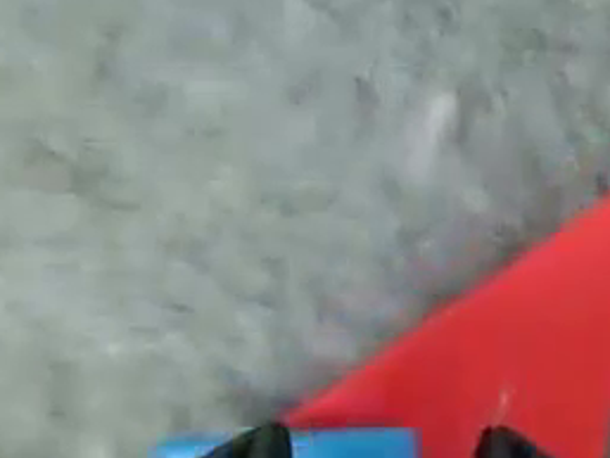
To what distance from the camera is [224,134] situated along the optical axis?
6.53 inches

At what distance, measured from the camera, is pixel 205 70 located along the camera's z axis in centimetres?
16.8

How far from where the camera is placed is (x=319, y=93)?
166mm

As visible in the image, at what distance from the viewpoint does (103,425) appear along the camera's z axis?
16.0cm

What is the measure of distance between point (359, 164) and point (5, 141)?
0.177ft

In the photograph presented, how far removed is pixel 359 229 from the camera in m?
0.162

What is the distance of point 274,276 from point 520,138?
0.142 feet

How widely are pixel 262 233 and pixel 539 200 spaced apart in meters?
0.043

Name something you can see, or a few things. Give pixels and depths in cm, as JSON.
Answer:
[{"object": "red triangle", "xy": [537, 342], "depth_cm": 15.6}]

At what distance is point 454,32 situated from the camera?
16.6 cm

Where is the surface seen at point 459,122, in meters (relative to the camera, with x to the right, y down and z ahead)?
(0.024, -0.016, 0.164)

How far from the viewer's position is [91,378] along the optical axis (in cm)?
16.2

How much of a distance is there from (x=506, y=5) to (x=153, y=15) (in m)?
0.055

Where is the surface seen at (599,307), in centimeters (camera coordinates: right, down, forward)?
(4.4, 1.2, 15.6)

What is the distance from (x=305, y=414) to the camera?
0.515 feet
